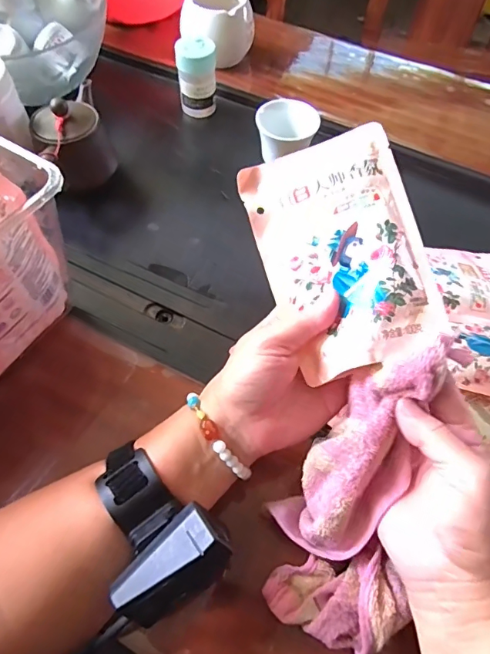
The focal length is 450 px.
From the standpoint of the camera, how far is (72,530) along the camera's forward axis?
26.5 centimetres

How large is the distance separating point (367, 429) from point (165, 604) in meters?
0.152

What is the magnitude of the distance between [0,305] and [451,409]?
318 millimetres

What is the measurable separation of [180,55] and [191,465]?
0.484 meters

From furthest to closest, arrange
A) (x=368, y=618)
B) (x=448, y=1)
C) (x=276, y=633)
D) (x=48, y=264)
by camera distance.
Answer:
(x=448, y=1), (x=48, y=264), (x=276, y=633), (x=368, y=618)

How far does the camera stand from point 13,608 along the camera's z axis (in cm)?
24.5

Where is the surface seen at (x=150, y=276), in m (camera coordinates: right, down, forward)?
(-0.099, -0.053, 0.468)

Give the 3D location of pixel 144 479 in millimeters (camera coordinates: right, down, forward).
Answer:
(-62, 93, 274)

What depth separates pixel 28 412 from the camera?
1.463 ft

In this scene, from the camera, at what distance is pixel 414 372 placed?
10.21 inches

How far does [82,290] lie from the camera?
17.25 inches

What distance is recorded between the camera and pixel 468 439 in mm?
271

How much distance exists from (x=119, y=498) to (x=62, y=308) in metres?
0.202

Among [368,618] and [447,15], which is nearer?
[368,618]

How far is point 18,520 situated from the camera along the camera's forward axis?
0.269m

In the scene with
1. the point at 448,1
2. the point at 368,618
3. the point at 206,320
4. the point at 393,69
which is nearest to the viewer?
the point at 368,618

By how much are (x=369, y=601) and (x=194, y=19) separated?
2.220 feet

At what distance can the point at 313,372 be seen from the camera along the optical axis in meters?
0.301

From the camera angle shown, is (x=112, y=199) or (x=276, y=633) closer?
(x=276, y=633)

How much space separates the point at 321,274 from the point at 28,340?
0.843 feet

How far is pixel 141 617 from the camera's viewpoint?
9.79 inches

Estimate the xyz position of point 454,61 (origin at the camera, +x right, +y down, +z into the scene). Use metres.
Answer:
(0.595, -0.755, 1.273)

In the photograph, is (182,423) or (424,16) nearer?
(182,423)
